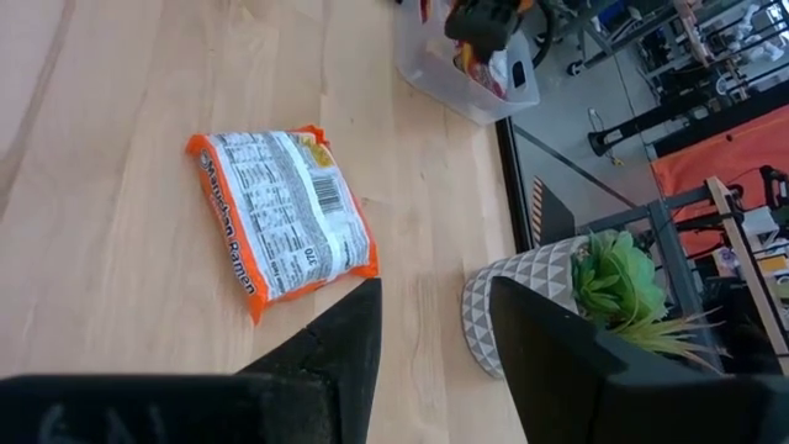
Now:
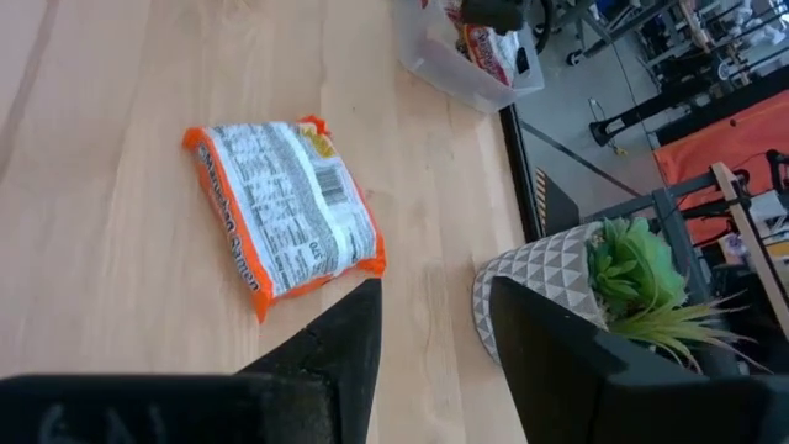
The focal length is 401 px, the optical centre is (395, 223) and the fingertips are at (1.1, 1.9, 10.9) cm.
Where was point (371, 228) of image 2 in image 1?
[365, 236]
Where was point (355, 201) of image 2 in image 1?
[351, 210]
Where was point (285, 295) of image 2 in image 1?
[280, 299]
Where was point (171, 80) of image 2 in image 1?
[177, 88]
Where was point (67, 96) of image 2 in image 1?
[78, 100]
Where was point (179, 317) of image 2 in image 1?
[177, 319]
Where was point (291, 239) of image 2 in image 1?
[287, 246]
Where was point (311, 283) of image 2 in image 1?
[305, 287]
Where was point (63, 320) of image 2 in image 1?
[65, 319]
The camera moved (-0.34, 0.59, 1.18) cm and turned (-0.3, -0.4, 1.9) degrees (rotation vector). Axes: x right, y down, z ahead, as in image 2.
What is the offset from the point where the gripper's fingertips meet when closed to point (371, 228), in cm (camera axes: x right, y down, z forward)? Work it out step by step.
Same point in image 1: (365, 236)
Lens distortion: small
Without the rotation = (365, 236) rotated by (0.3, 0.4, -1.9) degrees = (368, 235)
Shift in y = 235 − 228 = 7 px, too small to triangulate
Depth by eye ≈ 31.4 cm
Right of the camera = (x − centre x) × depth ÷ focal length = (371 − 395) × 31.4 ÷ 401 = -1.9 cm
Down from the camera = (y − centre y) × depth ÷ focal length = (228 − 223) × 31.4 ÷ 401 = 0.4 cm
Offset = (right, down, depth) − fingertips = (-1.9, 0.4, 31.4) − (1.1, 1.9, 10.9) = (-3.0, -1.5, 20.5) cm
Between the fingers? no
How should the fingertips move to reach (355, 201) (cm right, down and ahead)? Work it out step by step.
Same point in image 1: (351, 210)
Lens distortion: small
Without the rotation = (351, 210) rotated by (0.3, 0.4, -1.9) degrees = (353, 209)
Shift in y = 209 − 201 = 8 px, too small to triangulate
Depth by eye ≈ 31.2 cm
Right of the camera = (x − centre x) × depth ÷ focal length = (355 − 395) × 31.2 ÷ 401 = -3.1 cm
Down from the camera = (y − centre y) × depth ÷ focal length = (201 − 223) × 31.2 ÷ 401 = -1.7 cm
Offset = (right, down, depth) − fingertips = (-3.1, -1.7, 31.2) − (1.1, 1.9, 10.9) = (-4.2, -3.6, 20.3) cm
Between the fingers? no
